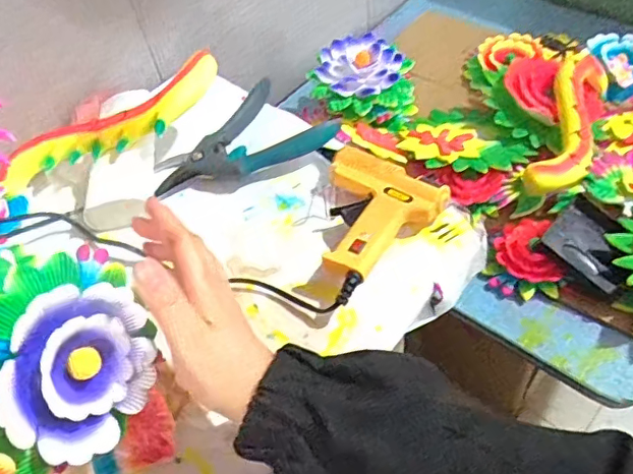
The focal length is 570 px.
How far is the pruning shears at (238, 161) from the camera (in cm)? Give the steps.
Edges: (154, 195), (270, 84)
Physical size across the line of sight ≈ 16.3 cm
Size in the image = sqrt((270 - 154)^2 + (195 - 84)^2) = 161 px
Depth = focal length * physical size / size in the image = 570 * 16.3 / 161 = 57.7 cm
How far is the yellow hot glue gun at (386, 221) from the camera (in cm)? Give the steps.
Edges: (334, 155), (448, 204)
Physical size across the line of sight ≈ 11.1 cm
Size in the image = sqrt((448 - 334)^2 + (204 - 155)^2) = 124 px
Depth = focal length * physical size / size in the image = 570 * 11.1 / 124 = 51.0 cm
